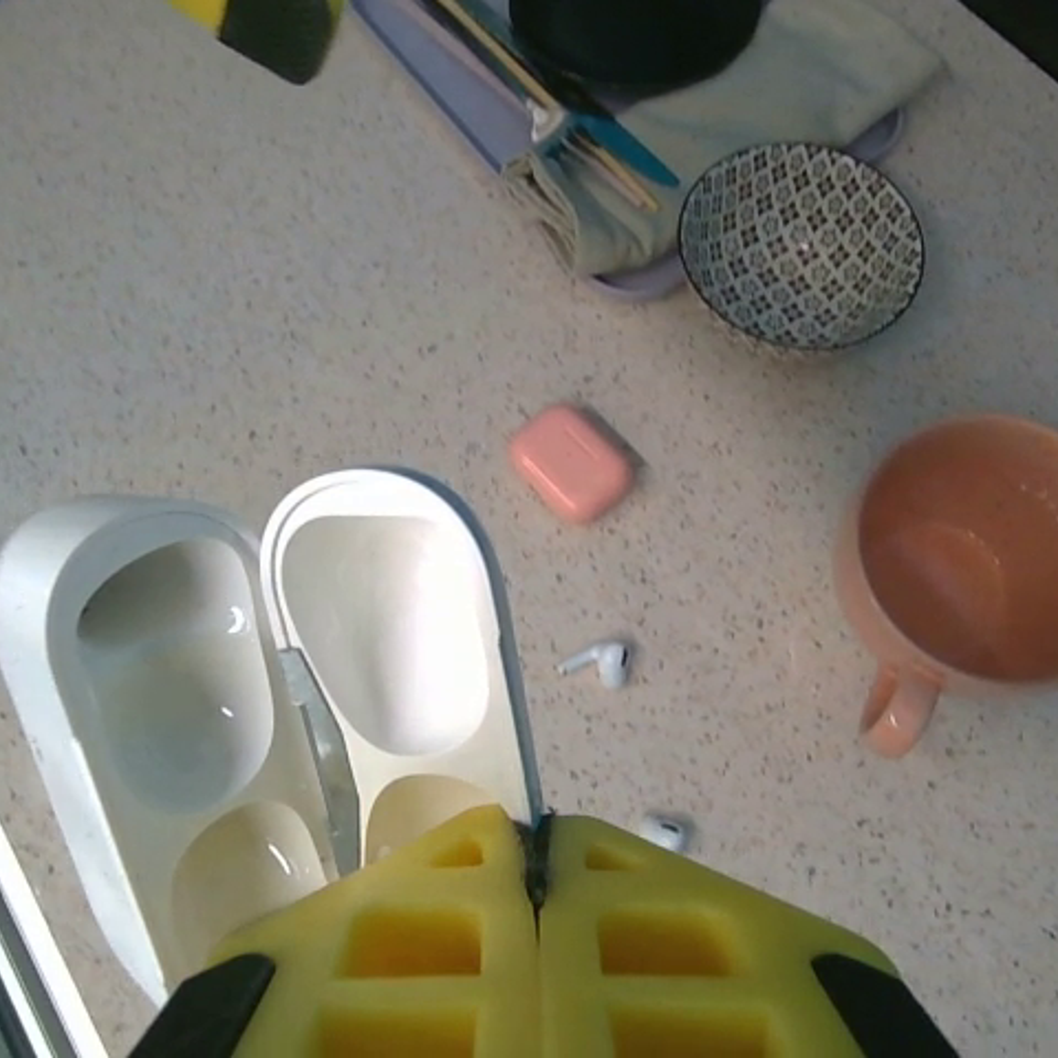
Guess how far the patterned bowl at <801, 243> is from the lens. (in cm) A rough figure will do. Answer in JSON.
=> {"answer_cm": 46}
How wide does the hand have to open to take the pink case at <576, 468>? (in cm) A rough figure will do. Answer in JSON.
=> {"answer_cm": 4}
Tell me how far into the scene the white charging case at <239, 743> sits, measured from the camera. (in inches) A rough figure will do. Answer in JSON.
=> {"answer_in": 3}
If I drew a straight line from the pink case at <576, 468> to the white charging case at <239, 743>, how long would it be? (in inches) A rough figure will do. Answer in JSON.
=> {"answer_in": 13}
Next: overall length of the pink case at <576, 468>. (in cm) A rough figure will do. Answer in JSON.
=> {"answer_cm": 6}
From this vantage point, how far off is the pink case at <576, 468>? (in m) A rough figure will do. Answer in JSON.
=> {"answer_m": 0.42}
